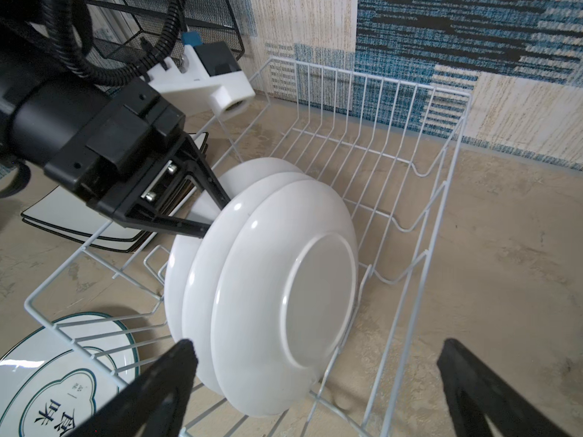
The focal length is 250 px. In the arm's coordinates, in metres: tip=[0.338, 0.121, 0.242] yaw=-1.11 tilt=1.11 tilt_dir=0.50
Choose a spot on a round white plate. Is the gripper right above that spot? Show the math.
Round white plate: pixel (288, 277)
Spot straight below the gripper: (331, 394)
Gap right in the picture ≈ -0.025 m
Gap up in the picture ≈ 0.060 m
Picture right, in the arm's axes = (cos(yaw), sin(yaw)) = (cos(-1.11), sin(-1.11)) = (0.445, -0.896)
Picture up, in the arm's axes = (-sin(yaw), cos(yaw)) = (0.896, 0.445)
Move = gap right * picture right + gap up * picture up = -0.025 * (0.445, -0.896) + 0.060 * (0.896, 0.445) = (0.043, 0.049) m
New position = tip + move = (0.338, 0.121) + (0.043, 0.049) = (0.381, 0.170) m
Distance to move = sqrt(0.043^2 + 0.049^2) = 0.065 m
Lined up (within 0.02 m)? 0.065 >= 0.02, so no
